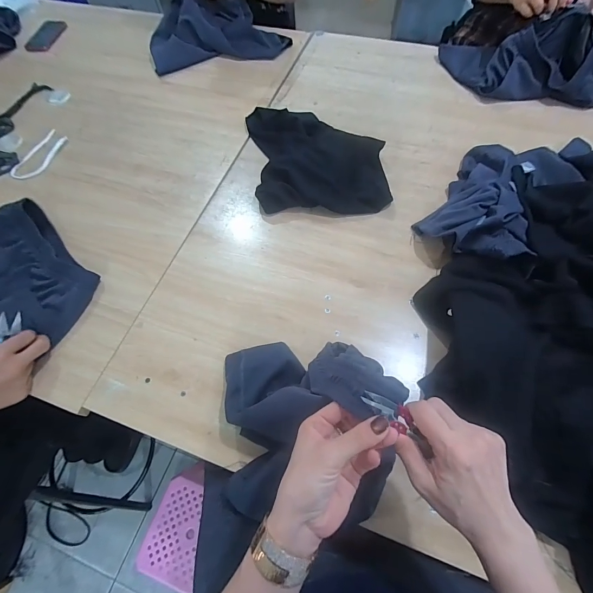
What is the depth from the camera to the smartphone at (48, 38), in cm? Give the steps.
Opposite edges: (59, 20), (32, 52)
Real size across the view ≈ 13.5 cm
Apparent size = √((59 - 32)² + (52 - 20)²) = 42 px
Focal length ≈ 320 px
Distance from the camera = focal length · real size / apparent size = 320 · 13.5 / 42 = 102.9 cm
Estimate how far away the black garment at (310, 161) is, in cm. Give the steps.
Opposite edges: (254, 192), (391, 192)
Real size across the view ≈ 30.5 cm
Apparent size = 391 - 254 = 137 px
Distance from the camera = focal length · real size / apparent size = 320 · 30.5 / 137 = 71.2 cm
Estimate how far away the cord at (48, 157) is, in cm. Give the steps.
Opposite edges: (18, 180), (64, 136)
Real size across the view ≈ 15.8 cm
Apparent size = √((64 - 18)² + (180 - 136)²) = 64 px
Distance from the camera = focal length · real size / apparent size = 320 · 15.8 / 64 = 79.0 cm
